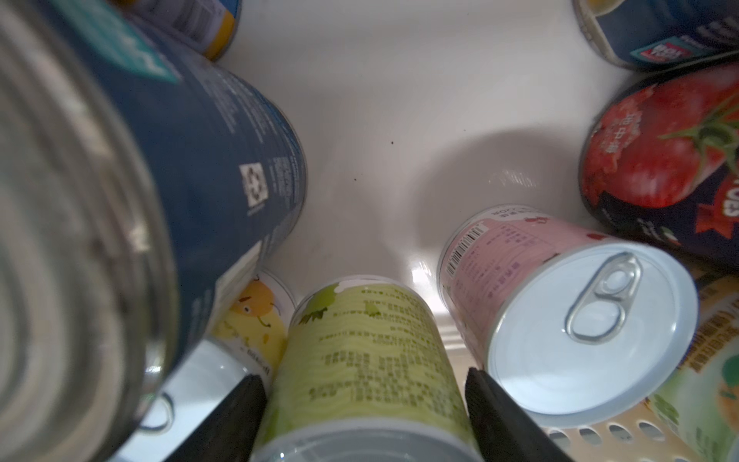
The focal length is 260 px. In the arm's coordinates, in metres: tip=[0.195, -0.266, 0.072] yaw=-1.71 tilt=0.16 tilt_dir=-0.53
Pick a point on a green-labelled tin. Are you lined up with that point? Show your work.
Green-labelled tin: at (359, 340)
Going straight down, the gripper lands at: (358, 297)
Error right in the image ≈ -0.002 m
Error up in the image ≈ 0.028 m (as if seen from straight overhead; perspective puts the point's pixel below the landing spot)
Image right, in the arm's axes = (cos(yaw), sin(yaw)) = (cos(-1.71), sin(-1.71)) = (-0.139, -0.990)
Image up, in the arm's axes = (-sin(yaw), cos(yaw)) = (0.990, -0.139)
Move = error right × image right + error up × image up = -0.002 × (-0.139, -0.990) + 0.028 × (0.990, -0.139) = (0.028, -0.002) m
Goal = tip + move = (0.195, -0.266) + (0.028, -0.002) = (0.223, -0.268) m
Distance to move = √(0.028² + (-0.002)²) = 0.028 m
Lined up (within 0.02 m)? 0.028 ≥ 0.02, so no
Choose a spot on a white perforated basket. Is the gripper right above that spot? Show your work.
White perforated basket: at (379, 79)
Going straight down, the gripper lands at: (358, 297)
Error right in the image ≈ 0.010 m
Error up in the image ≈ 0.105 m
Image right, in the arm's axes = (cos(yaw), sin(yaw)) = (cos(-1.71), sin(-1.71)) = (-0.139, -0.990)
Image up, in the arm's axes = (-sin(yaw), cos(yaw)) = (0.990, -0.139)
Move = error right × image right + error up × image up = 0.010 × (-0.139, -0.990) + 0.105 × (0.990, -0.139) = (0.103, -0.024) m
Goal = tip + move = (0.195, -0.266) + (0.103, -0.024) = (0.298, -0.290) m
Distance to move = √(0.103² + (-0.024)²) = 0.106 m
Lined up (within 0.02 m)? 0.106 ≥ 0.02, so no
